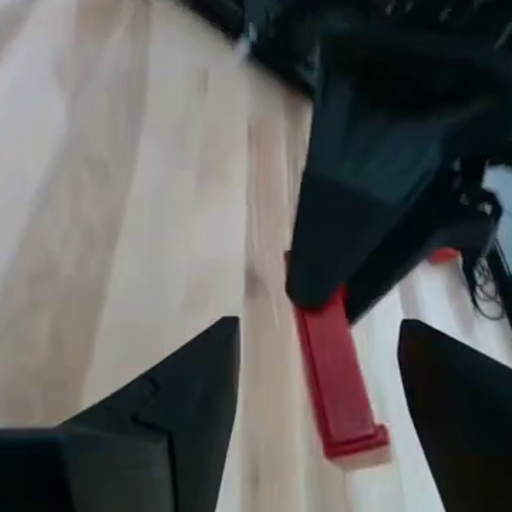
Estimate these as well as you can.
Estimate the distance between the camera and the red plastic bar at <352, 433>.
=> 11.2 cm
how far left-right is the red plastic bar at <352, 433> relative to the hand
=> 0.7 cm right
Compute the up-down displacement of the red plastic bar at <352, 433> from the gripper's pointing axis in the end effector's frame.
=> 2.3 cm down
